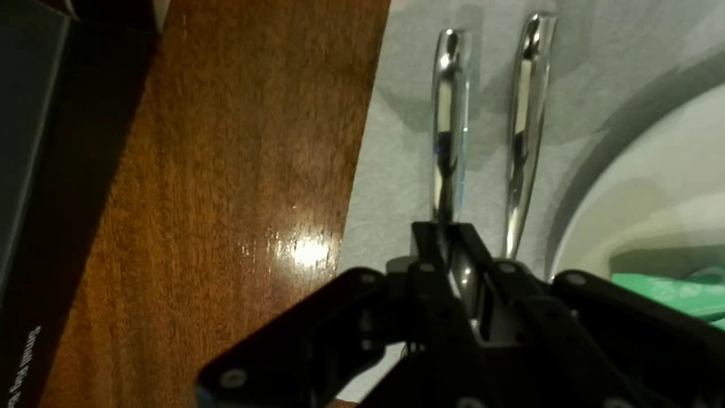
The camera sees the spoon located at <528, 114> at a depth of 21 centimeters.
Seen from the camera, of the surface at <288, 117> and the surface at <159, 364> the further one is the surface at <159, 364>.
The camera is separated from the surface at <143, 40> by 20 centimeters.
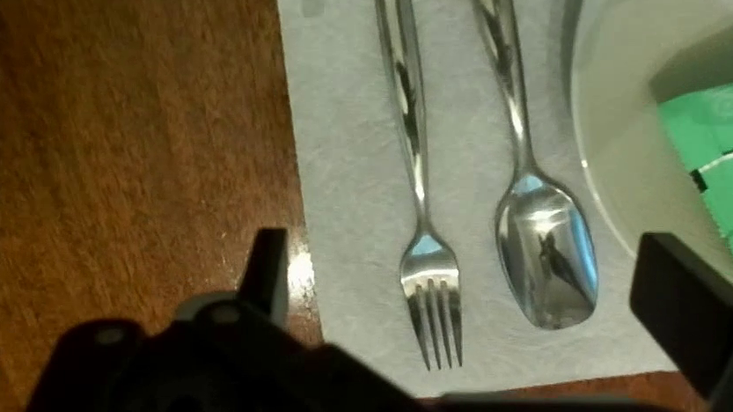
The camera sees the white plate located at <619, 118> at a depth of 25 centimeters.
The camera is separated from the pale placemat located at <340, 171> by 28 centimeters.
